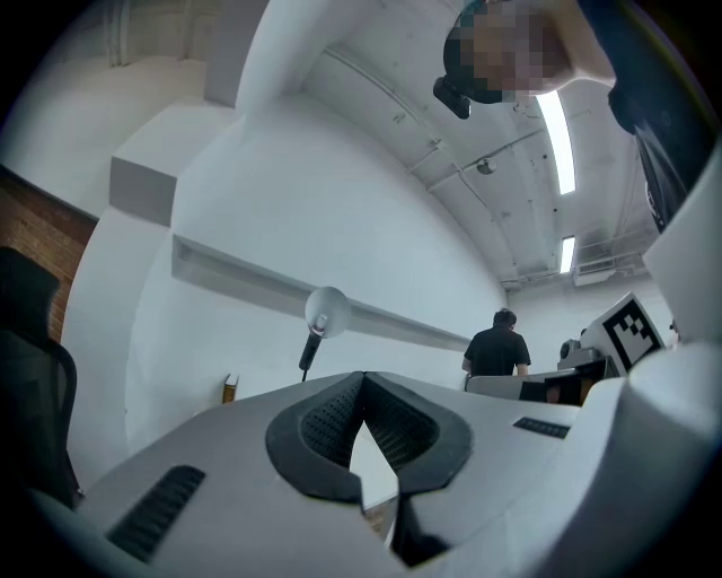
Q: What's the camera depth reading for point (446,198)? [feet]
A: 6
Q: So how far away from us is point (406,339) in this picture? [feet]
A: 4
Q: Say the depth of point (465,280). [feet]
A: 6
